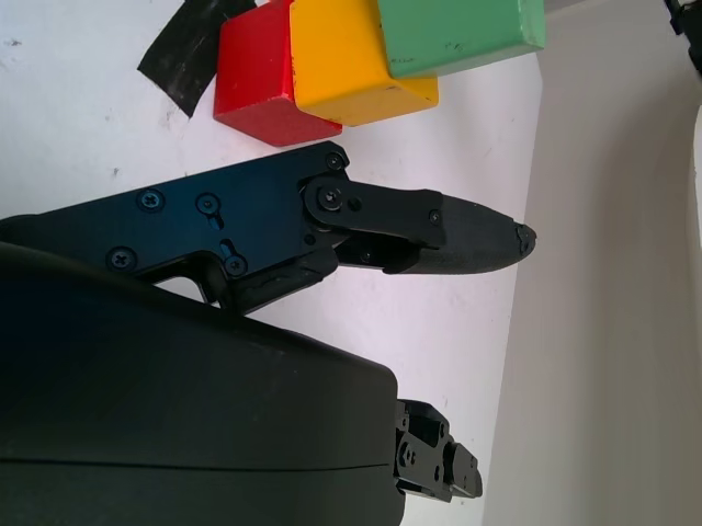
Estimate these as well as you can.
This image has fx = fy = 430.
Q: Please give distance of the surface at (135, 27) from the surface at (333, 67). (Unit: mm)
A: roughly 86 millimeters
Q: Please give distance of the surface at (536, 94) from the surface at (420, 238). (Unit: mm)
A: roughly 959 millimeters
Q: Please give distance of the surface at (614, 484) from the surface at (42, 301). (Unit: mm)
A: roughly 717 millimeters
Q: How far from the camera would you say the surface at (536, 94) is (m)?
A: About 0.915 meters.
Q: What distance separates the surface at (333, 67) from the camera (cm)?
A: Maybe 17.9 centimeters.
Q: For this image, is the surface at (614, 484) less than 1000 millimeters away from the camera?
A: Yes
